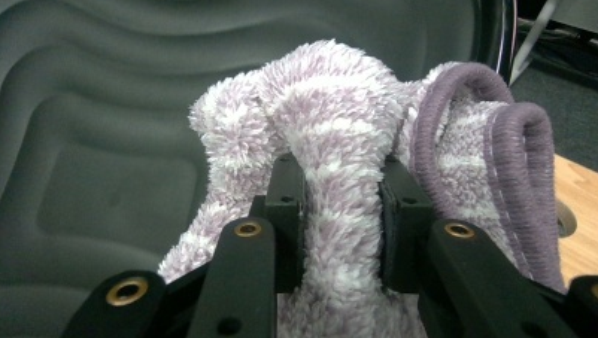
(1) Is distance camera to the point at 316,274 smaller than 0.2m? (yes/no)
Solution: Yes
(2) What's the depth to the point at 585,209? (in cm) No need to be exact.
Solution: Close to 30cm.
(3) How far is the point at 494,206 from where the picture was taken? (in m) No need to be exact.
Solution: Depth: 0.10m.
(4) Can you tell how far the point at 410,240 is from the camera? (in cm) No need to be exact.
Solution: Roughly 8cm from the viewpoint.
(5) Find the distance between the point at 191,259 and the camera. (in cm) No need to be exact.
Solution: 10cm, roughly.
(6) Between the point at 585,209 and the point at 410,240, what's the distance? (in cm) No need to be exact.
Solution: ~33cm
